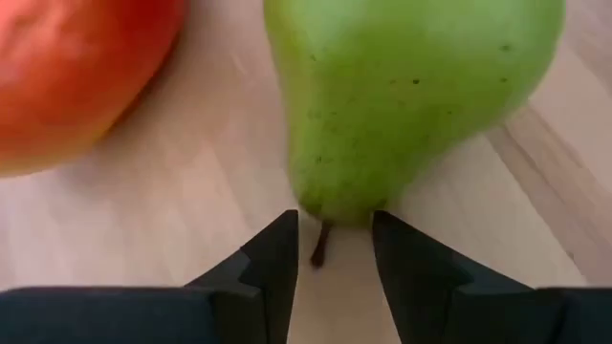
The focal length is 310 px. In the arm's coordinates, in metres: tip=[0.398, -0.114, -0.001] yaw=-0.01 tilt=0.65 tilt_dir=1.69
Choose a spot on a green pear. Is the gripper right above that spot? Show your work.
Green pear: at (406, 72)
Going straight down, the gripper lands at: (337, 229)
Gap right in the image: about 0.015 m
Gap up in the image: about 0.020 m
Image right, in the arm's axes = (cos(yaw), sin(yaw)) = (cos(-0.01), sin(-0.01)) = (1.000, -0.010)
Image up, in the arm's axes = (-sin(yaw), cos(yaw)) = (0.010, 1.000)
Move = gap right * image right + gap up * image up = 0.015 * (1.000, -0.010) + 0.020 * (0.010, 1.000) = (0.015, 0.020) m
Target = tip + move = (0.398, -0.114) + (0.015, 0.020) = (0.413, -0.094) m
Distance to move = sqrt(0.015^2 + 0.020^2) = 0.025 m
Lined up (within 0.02 m)? 0.025 >= 0.02, so no
